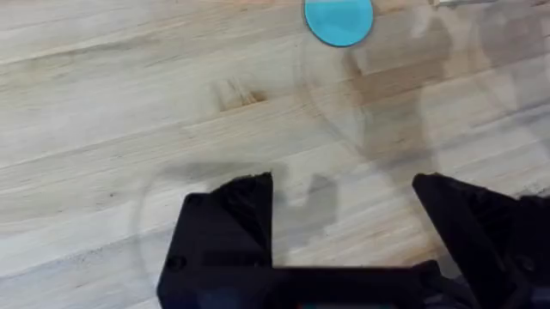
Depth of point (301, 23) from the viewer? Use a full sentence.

The distance from the camera to point (301, 23) is 50.1 centimetres.

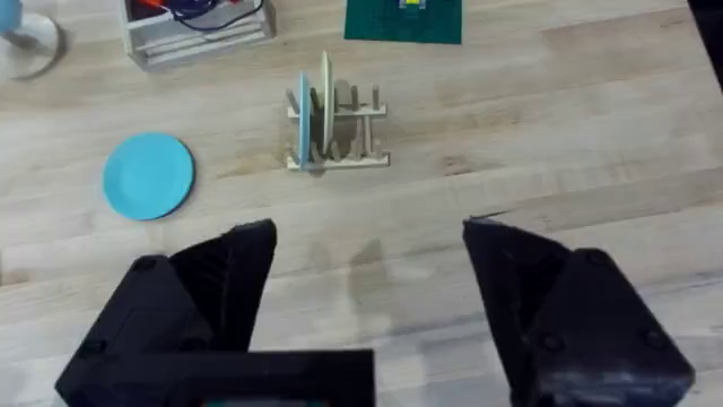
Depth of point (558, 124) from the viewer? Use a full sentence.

The distance from the camera to point (558, 124) is 53.5 centimetres.

